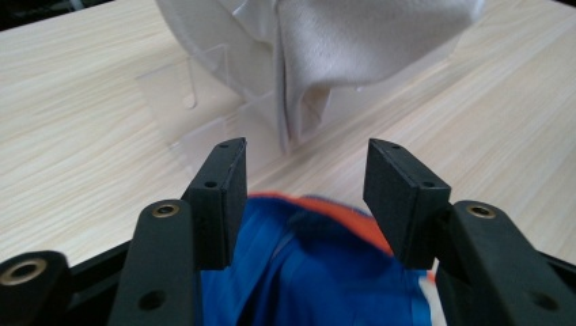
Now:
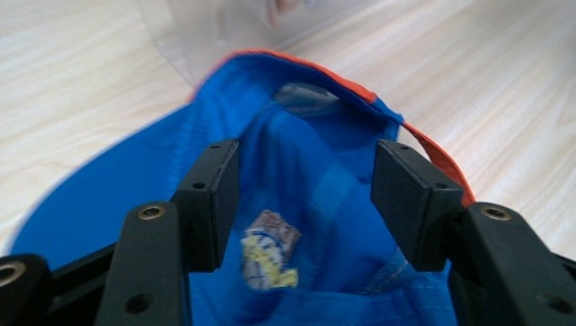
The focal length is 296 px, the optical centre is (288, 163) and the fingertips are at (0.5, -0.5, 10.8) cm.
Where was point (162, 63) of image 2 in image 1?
[174, 167]
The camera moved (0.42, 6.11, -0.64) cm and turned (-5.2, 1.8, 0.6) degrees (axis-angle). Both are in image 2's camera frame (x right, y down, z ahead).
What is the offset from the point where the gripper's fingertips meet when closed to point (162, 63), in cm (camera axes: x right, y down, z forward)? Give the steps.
In image 1: (174, 167)
Lens distortion: small
With the camera's turn undone = (174, 167) rotated by (5.2, -1.8, -0.6) degrees = (163, 141)
Shift in y = 141 − 63 = 78 px
Pixels from centre = 141 − 163 = -22 px
Depth = (focal length × move down − pixels from centre × move ahead) / shift = (296 × 6.11 − (-22) × (-0.64)) / 78 = (1808.56 − 14.08) / 78 = 1794.48 / 78 = 23.0 cm
Right of the camera = (x − centre x) × depth / focal length = (162 − 288) × 23.0 / 296 = -9.8 cm
Down from the camera = (y − centre y) × depth / focal length = (63 − 163) × 23.0 / 296 = -7.8 cm
From the fingertips = (right, down, depth) − fingertips = (-9.8, -7.8, 23.0) − (0.5, -0.5, 10.8) = (-10.3, -7.3, 12.2) cm
If I closed now, would that point be between the fingertips? no
